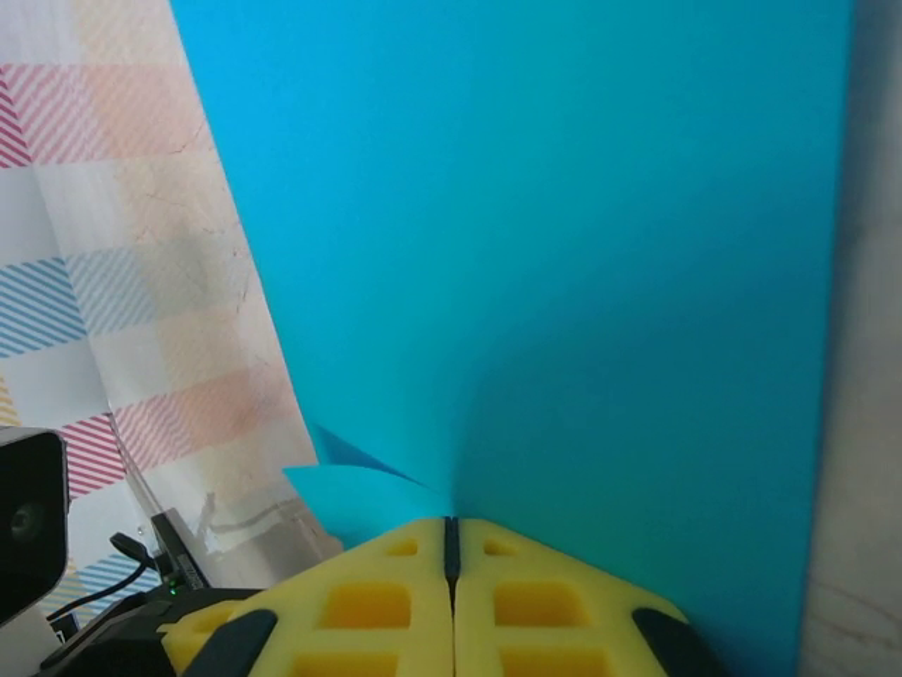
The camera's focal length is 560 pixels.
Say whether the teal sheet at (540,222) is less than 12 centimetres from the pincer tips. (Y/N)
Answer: Y.
